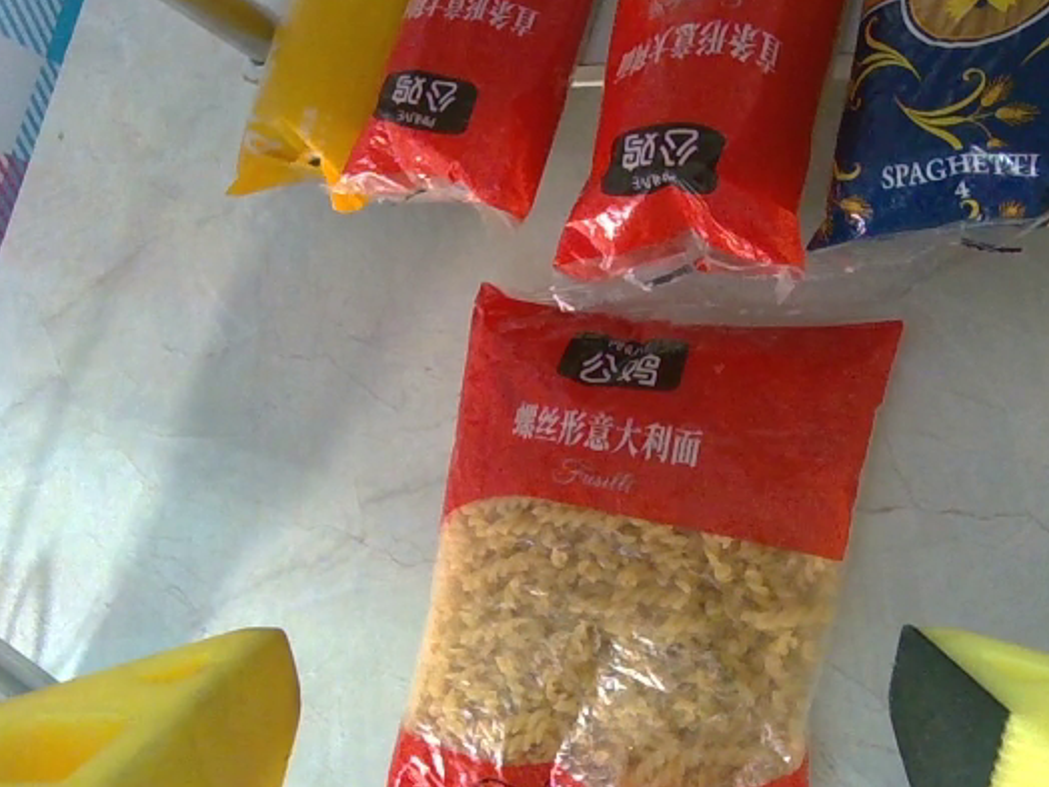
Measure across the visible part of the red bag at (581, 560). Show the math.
Physical size ≈ 15.1 cm
Edges: (444, 535), (831, 607)
Size in the image = sqrt((831 - 444)^2 + (607 - 535)^2) = 394 px
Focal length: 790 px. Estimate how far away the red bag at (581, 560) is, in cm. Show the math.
Depth = focal length * physical size / size in the image = 790 * 15.1 / 394 = 30.3 cm
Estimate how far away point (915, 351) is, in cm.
29.1
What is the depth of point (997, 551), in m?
0.267
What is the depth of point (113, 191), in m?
0.544
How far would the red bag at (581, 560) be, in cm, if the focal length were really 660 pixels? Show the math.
Depth = focal length * physical size / size in the image = 660 * 15.1 / 394 = 25.3 cm
